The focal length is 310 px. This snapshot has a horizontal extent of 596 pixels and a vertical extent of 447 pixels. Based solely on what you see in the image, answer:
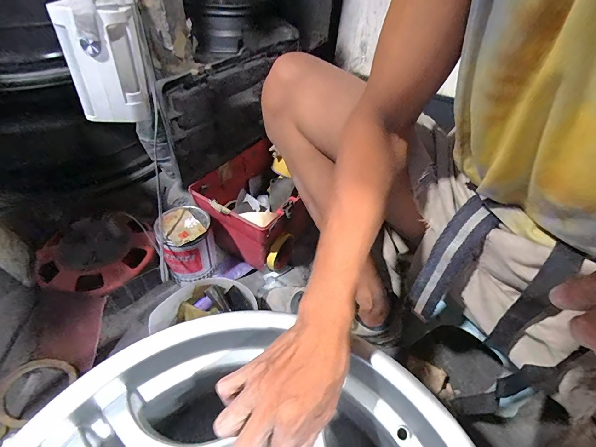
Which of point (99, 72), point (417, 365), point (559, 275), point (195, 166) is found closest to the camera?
point (559, 275)

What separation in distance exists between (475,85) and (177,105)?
467mm

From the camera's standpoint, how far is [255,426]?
26.4 cm

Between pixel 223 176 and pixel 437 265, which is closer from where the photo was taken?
pixel 437 265

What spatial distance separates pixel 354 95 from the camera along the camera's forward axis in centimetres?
39.8

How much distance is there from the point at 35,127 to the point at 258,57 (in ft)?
1.558

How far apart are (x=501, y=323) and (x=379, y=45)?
321mm

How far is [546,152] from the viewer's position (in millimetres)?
228

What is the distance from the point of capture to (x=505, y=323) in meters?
0.340

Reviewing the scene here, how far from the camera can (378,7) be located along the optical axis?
614mm

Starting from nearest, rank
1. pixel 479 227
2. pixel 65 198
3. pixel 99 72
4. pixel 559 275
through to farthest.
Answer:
pixel 559 275 → pixel 479 227 → pixel 99 72 → pixel 65 198

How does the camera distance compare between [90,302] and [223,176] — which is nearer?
[90,302]

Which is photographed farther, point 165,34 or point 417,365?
point 417,365

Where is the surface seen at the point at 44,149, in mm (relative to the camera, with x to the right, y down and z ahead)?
(-540, -158, 663)

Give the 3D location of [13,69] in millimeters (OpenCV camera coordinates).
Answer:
(-502, -272, 547)

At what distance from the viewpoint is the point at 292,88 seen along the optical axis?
1.338ft

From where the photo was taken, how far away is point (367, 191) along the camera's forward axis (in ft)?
1.065

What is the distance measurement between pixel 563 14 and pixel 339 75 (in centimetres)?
24.3

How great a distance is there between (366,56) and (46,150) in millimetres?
722

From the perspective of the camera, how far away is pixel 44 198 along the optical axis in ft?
2.262

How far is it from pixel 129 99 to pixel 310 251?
19.36 inches

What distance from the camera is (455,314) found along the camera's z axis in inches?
19.39

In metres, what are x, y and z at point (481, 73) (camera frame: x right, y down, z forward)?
(0.136, -0.111, 0.229)
